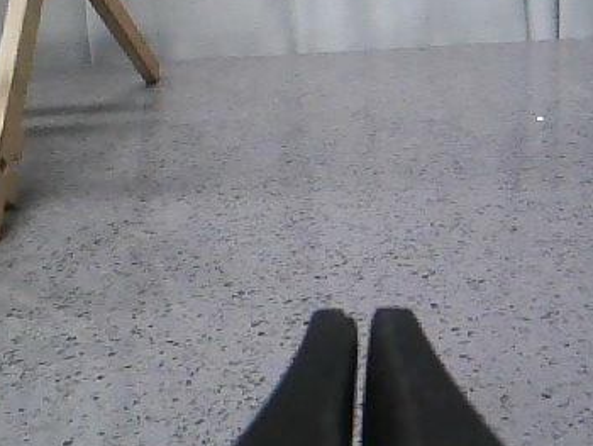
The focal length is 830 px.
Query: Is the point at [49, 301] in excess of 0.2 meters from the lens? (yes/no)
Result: yes
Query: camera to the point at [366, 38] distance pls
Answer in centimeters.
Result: 70.0 centimeters
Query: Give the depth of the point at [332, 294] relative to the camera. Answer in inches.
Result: 13.4 inches
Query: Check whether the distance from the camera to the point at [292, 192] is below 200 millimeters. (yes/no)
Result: no
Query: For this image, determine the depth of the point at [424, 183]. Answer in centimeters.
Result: 43.2 centimeters
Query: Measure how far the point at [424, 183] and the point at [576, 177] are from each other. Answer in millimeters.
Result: 78 millimeters
